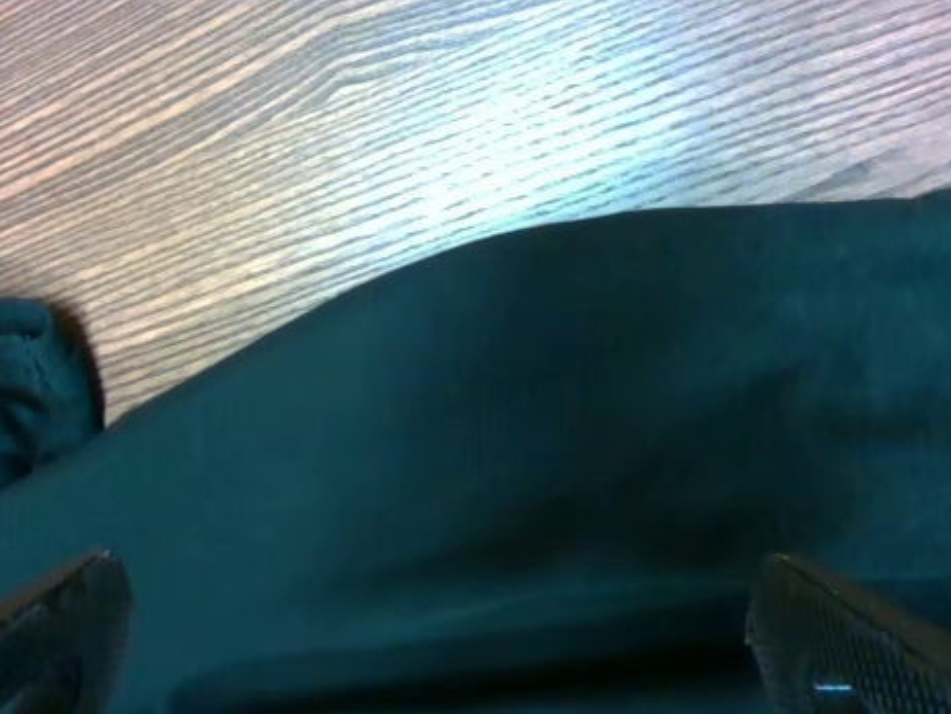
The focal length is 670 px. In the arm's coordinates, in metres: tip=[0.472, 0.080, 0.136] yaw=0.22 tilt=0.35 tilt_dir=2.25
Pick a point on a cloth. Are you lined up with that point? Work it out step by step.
Cloth: at (447, 509)
Going straight down, the gripper lands at: (503, 401)
Error right in the image ≈ -0.019 m
Error up in the image ≈ -0.039 m
Image right, in the arm's axes = (cos(yaw), sin(yaw)) = (cos(0.22), sin(0.22)) = (0.976, 0.218)
Image up, in the arm's axes = (-sin(yaw), cos(yaw)) = (-0.218, 0.976)
Move = error right × image right + error up × image up = -0.019 × (0.976, 0.218) + (-0.039) × (-0.218, 0.976) = (-0.010, -0.042) m
Target = tip + move = (0.472, 0.080) + (-0.010, -0.042) = (0.462, 0.038) m
Length of the move = √((-0.010)² + (-0.042)²) = 0.043 m
Lined up (within 0.02 m)? 0.043 ≥ 0.02, so no
